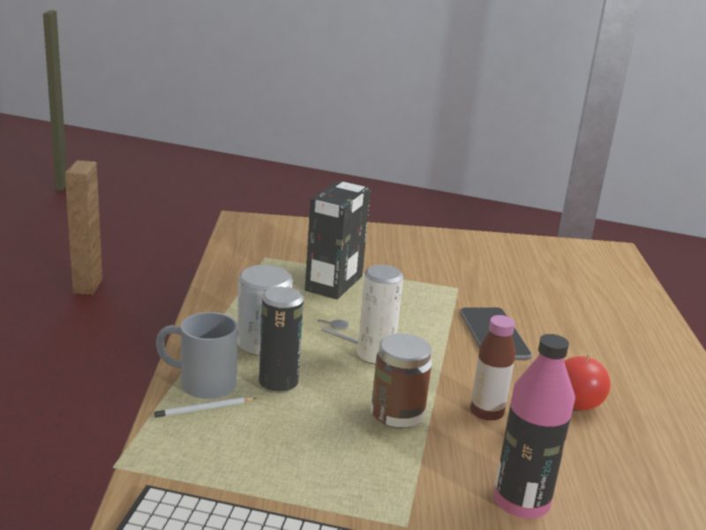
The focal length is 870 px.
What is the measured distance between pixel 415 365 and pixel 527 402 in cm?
18.1

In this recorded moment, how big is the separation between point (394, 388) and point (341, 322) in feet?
0.889

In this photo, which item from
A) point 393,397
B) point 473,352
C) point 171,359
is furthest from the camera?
point 473,352

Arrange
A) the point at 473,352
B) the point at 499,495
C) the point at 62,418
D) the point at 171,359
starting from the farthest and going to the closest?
the point at 62,418
the point at 473,352
the point at 171,359
the point at 499,495

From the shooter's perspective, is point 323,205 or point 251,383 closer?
point 251,383

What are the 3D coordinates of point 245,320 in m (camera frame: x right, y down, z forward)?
(-0.148, 0.076, 1.204)

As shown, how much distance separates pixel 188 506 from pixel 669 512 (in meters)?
0.537

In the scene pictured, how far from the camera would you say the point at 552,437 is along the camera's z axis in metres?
0.919

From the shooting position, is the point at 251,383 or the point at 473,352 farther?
the point at 473,352

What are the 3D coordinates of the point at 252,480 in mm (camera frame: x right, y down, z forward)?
(-113, 242, 986)

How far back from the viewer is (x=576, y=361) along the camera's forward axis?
114.8 cm

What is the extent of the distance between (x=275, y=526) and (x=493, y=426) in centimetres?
34.4

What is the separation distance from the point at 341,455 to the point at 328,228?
16.57 inches

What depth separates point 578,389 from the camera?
112.9 cm

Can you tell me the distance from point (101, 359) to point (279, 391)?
177.3 cm

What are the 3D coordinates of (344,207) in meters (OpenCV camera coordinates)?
(-0.013, -0.088, 1.325)

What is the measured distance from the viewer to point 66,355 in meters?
2.771

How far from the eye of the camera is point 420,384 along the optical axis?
1.069 metres

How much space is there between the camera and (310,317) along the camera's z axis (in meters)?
1.335

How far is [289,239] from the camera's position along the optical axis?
5.218 feet

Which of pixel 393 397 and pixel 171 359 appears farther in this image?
pixel 171 359

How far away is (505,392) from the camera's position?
111.5cm

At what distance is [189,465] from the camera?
3.284 ft
